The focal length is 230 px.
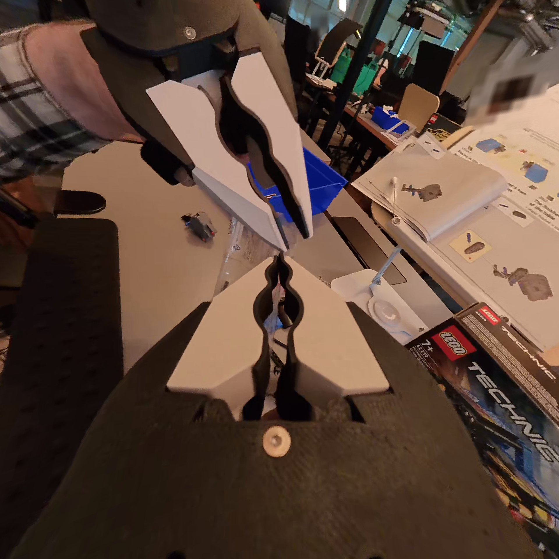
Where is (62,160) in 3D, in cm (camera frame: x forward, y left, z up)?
(23.4, 21.6, 11.9)

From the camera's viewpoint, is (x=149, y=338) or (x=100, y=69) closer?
(x=100, y=69)

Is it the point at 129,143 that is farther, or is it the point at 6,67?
the point at 129,143

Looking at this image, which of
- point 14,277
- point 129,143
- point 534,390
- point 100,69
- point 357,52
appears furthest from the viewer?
point 357,52

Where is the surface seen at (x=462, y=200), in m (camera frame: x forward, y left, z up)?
(0.340, -0.265, 0.115)

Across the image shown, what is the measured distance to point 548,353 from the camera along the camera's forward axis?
0.925ft

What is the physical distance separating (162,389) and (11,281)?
52.0 centimetres

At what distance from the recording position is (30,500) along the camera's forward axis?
190mm

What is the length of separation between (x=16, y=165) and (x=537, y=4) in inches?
348.51

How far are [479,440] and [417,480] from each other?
293mm

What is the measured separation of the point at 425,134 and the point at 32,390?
0.638 m

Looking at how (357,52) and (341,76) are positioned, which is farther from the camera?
(341,76)

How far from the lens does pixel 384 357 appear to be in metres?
0.072

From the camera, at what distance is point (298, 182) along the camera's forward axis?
132 mm

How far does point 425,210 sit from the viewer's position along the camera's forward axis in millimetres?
358

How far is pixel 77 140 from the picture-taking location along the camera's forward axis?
0.686 feet

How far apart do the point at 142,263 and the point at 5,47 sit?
260mm

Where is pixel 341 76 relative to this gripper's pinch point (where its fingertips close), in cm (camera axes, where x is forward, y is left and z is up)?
(241.2, -67.9, 220.6)

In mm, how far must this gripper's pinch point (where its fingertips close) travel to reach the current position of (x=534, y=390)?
261

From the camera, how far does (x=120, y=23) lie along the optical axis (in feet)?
0.342

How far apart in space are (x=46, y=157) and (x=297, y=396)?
0.376 meters

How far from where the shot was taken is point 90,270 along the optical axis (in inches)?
12.91

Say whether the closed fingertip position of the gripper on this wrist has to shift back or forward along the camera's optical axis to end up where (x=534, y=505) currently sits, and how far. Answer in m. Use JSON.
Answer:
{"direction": "forward", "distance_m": 0.059}

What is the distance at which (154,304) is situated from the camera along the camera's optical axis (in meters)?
0.348

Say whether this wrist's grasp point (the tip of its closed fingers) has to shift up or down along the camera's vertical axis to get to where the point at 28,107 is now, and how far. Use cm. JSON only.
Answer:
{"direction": "up", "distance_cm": 11.7}

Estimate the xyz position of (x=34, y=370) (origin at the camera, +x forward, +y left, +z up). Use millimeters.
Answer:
(241, 251, -94)

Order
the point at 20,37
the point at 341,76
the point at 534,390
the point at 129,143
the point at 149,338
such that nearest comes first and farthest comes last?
1. the point at 20,37
2. the point at 534,390
3. the point at 149,338
4. the point at 129,143
5. the point at 341,76
